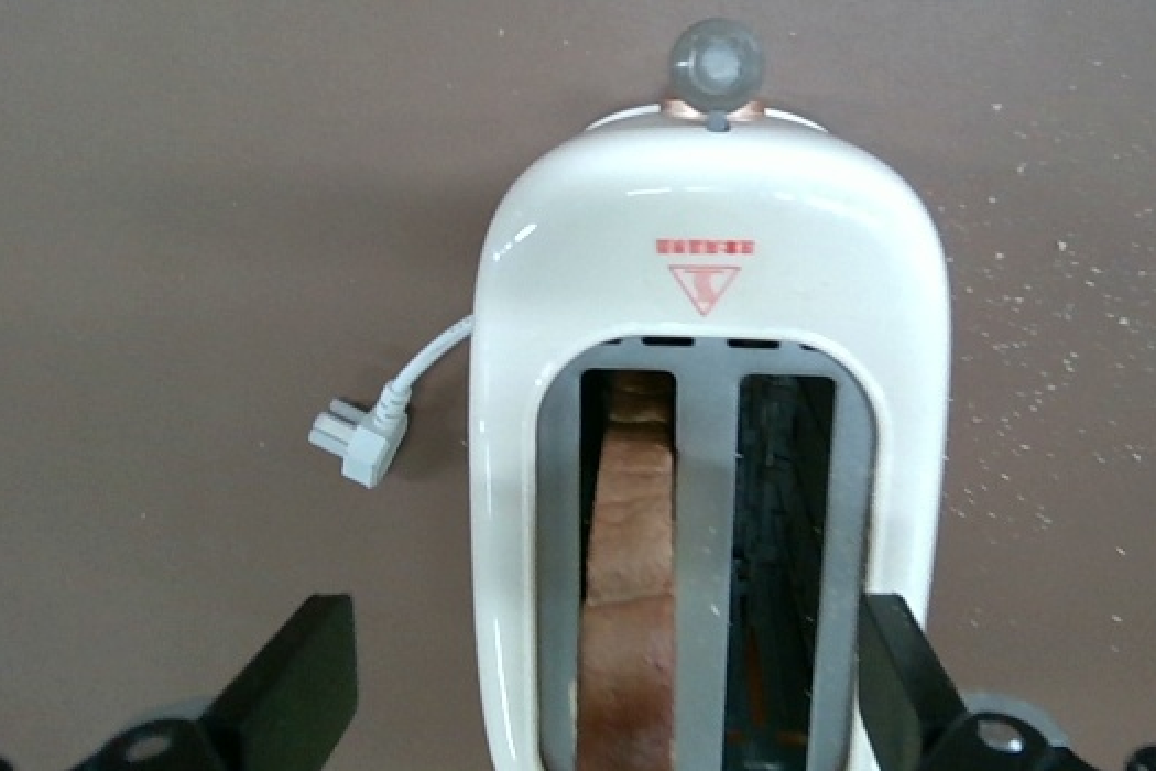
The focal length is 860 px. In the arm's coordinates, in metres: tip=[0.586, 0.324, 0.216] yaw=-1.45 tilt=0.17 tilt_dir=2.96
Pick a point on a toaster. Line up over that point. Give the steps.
Toaster: at (701, 302)
Going straight down, the gripper lands at: (619, 560)
Offset right in the picture ≈ 0.018 m
Offset up in the picture ≈ 0.045 m
Picture right, in the arm's axes = (cos(yaw), sin(yaw)) = (cos(-1.45), sin(-1.45)) = (0.121, -0.993)
Picture up, in the arm's axes = (-sin(yaw), cos(yaw)) = (0.993, 0.121)
Move = offset right × picture right + offset up × picture up = 0.018 × (0.121, -0.993) + 0.045 × (0.993, 0.121) = (0.047, -0.012) m
New position = tip + move = (0.586, 0.324) + (0.047, -0.012) = (0.633, 0.312) m
Distance to move = √(0.047² + (-0.012)²) = 0.049 m
Lined up already (within 0.02 m)? 0.049 ≥ 0.02, so no
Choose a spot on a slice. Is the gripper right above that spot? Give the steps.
Slice: at (633, 633)
Going straight down, the gripper lands at: (619, 560)
Offset right in the picture ≈ 0.004 m
Offset up in the picture ≈ -0.008 m
Picture right, in the arm's axes = (cos(yaw), sin(yaw)) = (cos(-1.45), sin(-1.45)) = (0.121, -0.993)
Picture up, in the arm's axes = (-sin(yaw), cos(yaw)) = (0.993, 0.121)
Move = offset right × picture right + offset up × picture up = 0.004 × (0.121, -0.993) + (-0.008) × (0.993, 0.121) = (-0.007, -0.005) m
New position = tip + move = (0.586, 0.324) + (-0.007, -0.005) = (0.579, 0.319) m
Distance to move = √((-0.007)² + (-0.005)²) = 0.009 m
Lined up (within 0.02 m)? 0.009 < 0.02, so yes
